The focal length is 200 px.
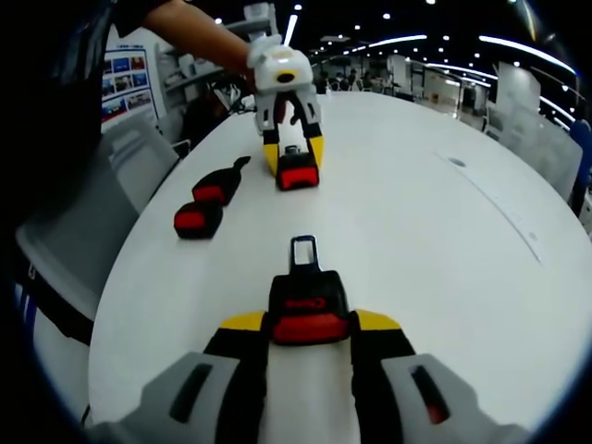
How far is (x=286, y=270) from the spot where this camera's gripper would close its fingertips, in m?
0.05

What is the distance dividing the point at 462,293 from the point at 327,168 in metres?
0.24

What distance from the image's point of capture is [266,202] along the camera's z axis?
0.23m

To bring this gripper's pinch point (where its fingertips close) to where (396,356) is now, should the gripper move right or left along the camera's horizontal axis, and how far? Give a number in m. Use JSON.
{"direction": "right", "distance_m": 0.032}

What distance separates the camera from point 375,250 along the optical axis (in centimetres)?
16.7

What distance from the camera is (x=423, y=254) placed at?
0.15 metres

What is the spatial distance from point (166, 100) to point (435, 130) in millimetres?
2731

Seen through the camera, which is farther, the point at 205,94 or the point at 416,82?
the point at 416,82

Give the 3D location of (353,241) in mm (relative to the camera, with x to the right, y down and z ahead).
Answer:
(47, 14, 176)

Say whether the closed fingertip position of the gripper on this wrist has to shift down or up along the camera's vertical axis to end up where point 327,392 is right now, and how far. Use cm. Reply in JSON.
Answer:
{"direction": "down", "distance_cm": 4.1}

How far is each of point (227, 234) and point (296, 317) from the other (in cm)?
13.1

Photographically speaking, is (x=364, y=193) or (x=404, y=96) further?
(x=404, y=96)

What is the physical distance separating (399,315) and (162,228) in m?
0.29

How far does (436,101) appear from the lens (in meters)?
3.88

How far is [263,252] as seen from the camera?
6.96 inches

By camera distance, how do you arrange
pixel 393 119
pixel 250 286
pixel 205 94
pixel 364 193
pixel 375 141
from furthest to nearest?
pixel 205 94 > pixel 393 119 > pixel 375 141 > pixel 364 193 > pixel 250 286

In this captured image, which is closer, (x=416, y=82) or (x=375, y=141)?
(x=375, y=141)

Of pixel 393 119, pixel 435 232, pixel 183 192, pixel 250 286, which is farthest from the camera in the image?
pixel 393 119

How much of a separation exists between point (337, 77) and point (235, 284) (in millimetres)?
6956

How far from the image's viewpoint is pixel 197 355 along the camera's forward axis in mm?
55

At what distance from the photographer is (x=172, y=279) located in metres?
0.16

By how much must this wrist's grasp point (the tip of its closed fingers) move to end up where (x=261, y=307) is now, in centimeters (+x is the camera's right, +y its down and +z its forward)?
(-3.6, 0.0, 1.2)

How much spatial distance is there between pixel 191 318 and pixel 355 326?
0.13 metres

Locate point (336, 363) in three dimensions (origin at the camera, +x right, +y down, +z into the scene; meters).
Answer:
(0.022, 0.088, 0.102)

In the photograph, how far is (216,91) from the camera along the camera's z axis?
0.91m

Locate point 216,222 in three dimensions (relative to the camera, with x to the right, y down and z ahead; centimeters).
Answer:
(-9.4, -0.5, 20.0)

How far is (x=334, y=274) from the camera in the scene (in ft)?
0.42
